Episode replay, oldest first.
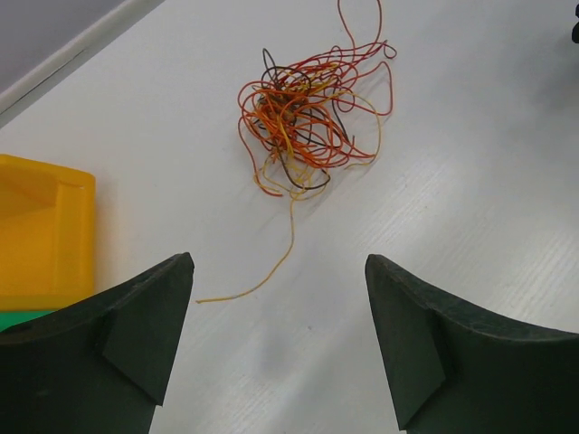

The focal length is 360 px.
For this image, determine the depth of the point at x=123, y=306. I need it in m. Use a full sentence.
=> As far as I can tell, the point at x=123, y=306 is 0.090 m from the camera.
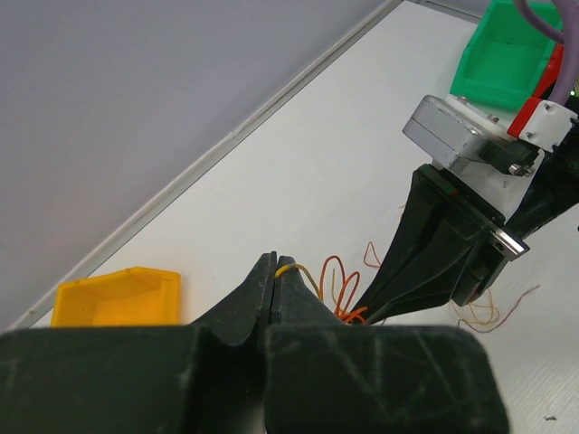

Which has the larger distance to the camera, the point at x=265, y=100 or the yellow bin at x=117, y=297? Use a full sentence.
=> Of the point at x=265, y=100 and the yellow bin at x=117, y=297, the one with the larger depth is the point at x=265, y=100.
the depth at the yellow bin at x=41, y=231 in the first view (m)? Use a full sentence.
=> As far as I can tell, the yellow bin at x=41, y=231 in the first view is 0.328 m from the camera.
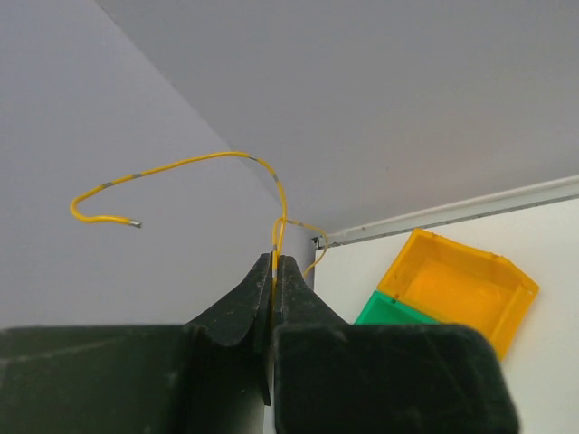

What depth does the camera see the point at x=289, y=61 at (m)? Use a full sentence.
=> The z-distance from the camera to the point at x=289, y=61 is 0.447 m.
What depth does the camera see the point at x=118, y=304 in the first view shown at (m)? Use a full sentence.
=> The z-distance from the camera to the point at x=118, y=304 in the first view shown is 0.091 m.
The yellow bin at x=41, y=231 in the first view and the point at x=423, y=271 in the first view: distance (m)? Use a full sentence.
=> A string stretched from the yellow bin at x=41, y=231 in the first view to the point at x=423, y=271 in the first view would measure 0.346 m.
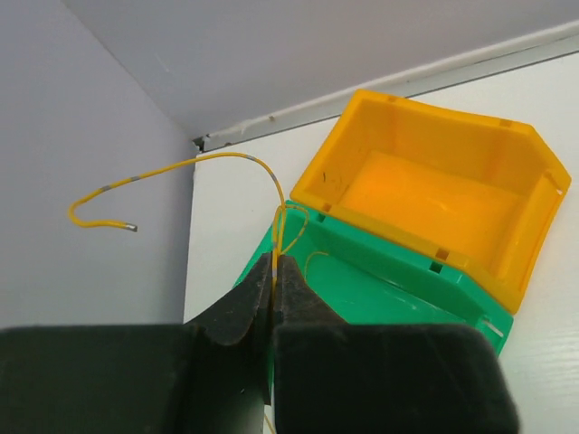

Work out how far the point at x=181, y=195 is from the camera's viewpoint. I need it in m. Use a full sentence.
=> The camera sees the point at x=181, y=195 at a depth of 0.433 m.
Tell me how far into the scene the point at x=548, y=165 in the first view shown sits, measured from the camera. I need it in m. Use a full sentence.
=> The depth of the point at x=548, y=165 in the first view shown is 0.306 m.
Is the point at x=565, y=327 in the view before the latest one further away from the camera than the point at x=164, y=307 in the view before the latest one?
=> yes
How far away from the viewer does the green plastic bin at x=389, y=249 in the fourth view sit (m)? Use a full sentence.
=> The camera sees the green plastic bin at x=389, y=249 in the fourth view at a depth of 0.243 m.
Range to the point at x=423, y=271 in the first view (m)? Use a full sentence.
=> As far as I can tell, the point at x=423, y=271 in the first view is 0.287 m from the camera.
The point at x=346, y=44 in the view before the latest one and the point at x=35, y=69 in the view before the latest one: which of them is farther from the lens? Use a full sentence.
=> In terms of distance to the camera, between the point at x=346, y=44 in the view before the latest one and the point at x=35, y=69 in the view before the latest one the larger belongs to the point at x=346, y=44 in the view before the latest one.
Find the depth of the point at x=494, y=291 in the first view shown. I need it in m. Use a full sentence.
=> The camera is separated from the point at x=494, y=291 in the first view shown by 0.277 m.
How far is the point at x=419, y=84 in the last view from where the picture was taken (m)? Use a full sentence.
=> The point at x=419, y=84 in the last view sits 0.400 m from the camera.
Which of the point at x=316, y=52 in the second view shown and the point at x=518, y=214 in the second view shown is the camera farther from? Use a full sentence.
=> Of the point at x=316, y=52 in the second view shown and the point at x=518, y=214 in the second view shown, the camera is farther from the point at x=316, y=52 in the second view shown.
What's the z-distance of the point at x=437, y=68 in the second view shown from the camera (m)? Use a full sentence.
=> Relative to the camera, the point at x=437, y=68 in the second view shown sits at a depth of 0.675 m.
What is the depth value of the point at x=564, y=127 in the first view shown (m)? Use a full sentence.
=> The photo places the point at x=564, y=127 in the first view shown at a depth of 0.317 m.
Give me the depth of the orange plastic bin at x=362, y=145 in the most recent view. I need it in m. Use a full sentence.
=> The distance from the camera to the orange plastic bin at x=362, y=145 in the most recent view is 0.343 m.
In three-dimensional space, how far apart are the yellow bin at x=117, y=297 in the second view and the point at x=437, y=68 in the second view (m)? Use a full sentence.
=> The yellow bin at x=117, y=297 in the second view and the point at x=437, y=68 in the second view sit about 0.717 m from each other.
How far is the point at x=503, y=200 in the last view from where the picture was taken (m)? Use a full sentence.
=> Seen from the camera, the point at x=503, y=200 in the last view lies at a depth of 0.306 m.
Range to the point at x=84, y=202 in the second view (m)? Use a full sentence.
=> The point at x=84, y=202 in the second view is at a depth of 0.601 m.
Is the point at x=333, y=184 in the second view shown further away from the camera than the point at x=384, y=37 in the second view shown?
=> no
